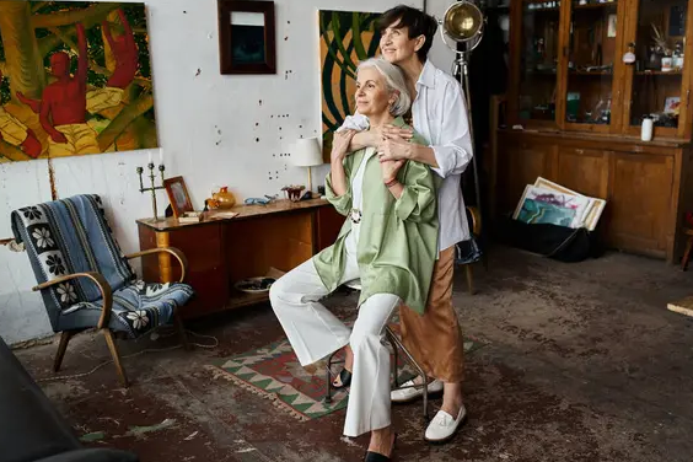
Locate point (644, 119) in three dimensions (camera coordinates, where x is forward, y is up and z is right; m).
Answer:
(5.66, 0.91, 2.44)

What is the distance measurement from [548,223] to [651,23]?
1846 millimetres

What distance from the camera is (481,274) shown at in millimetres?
5555

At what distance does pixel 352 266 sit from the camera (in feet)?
9.95

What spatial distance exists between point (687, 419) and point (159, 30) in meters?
3.67

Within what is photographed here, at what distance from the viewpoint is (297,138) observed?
5.11m

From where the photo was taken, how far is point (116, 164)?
433 cm

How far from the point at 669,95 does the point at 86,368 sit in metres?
4.88

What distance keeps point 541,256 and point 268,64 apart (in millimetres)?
2903

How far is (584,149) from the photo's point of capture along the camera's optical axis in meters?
6.10

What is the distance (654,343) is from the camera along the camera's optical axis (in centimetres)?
410

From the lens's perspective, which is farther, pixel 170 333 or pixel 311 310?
pixel 170 333

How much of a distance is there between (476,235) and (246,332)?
1851 millimetres

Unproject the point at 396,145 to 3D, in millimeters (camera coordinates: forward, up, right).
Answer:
(2693, 332, 194)

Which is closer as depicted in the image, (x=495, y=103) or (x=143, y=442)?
(x=143, y=442)

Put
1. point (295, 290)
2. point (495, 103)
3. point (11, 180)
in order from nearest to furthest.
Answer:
1. point (295, 290)
2. point (11, 180)
3. point (495, 103)

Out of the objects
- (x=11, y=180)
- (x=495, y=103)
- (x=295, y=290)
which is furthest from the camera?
(x=495, y=103)

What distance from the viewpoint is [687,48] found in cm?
539

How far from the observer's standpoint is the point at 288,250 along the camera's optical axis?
16.9ft

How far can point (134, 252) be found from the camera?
175 inches

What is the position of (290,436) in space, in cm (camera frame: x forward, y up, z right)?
(313, -92, -25)

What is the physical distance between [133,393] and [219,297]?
1.03 metres

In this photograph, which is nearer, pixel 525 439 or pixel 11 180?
pixel 525 439
